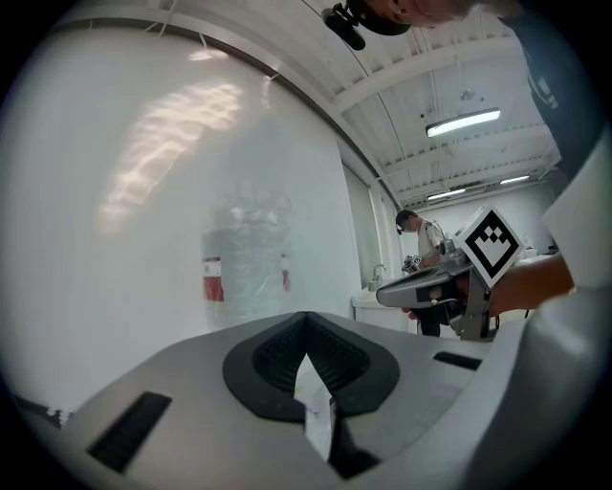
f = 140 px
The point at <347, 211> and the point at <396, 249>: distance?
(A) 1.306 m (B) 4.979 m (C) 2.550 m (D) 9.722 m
(C) 2.550 m
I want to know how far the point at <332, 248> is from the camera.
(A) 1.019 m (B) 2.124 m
(A) 1.019 m
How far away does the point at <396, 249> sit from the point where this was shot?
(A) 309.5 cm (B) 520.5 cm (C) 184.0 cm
(A) 309.5 cm
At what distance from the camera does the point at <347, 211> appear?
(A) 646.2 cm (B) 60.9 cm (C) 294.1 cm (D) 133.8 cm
(D) 133.8 cm
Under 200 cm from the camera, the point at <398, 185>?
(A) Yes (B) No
(B) No
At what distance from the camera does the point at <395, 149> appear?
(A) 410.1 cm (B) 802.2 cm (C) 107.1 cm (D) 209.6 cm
(D) 209.6 cm
